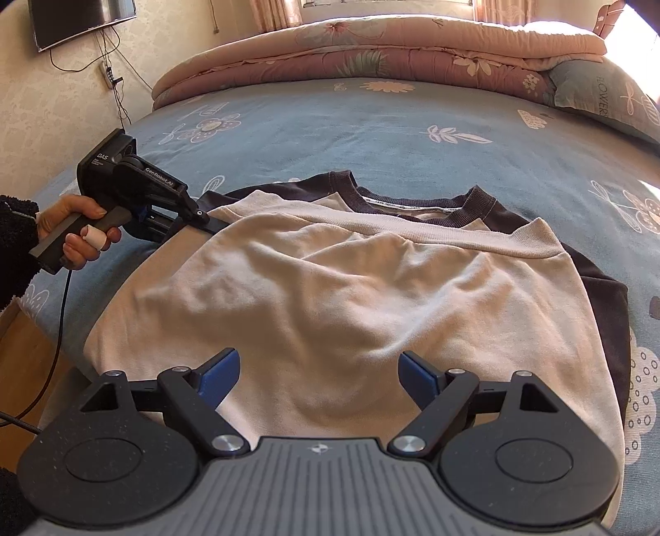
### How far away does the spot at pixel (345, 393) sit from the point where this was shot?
Roughly 18.2 cm.

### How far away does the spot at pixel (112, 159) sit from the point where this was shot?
Roughly 25.3 cm.

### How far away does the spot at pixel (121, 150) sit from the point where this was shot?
Roughly 26.4 cm.

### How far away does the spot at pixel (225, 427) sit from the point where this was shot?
Roughly 6.5 cm.

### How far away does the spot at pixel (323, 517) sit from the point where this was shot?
Roughly 3.9 cm.

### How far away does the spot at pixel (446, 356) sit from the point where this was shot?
Roughly 17.4 cm.

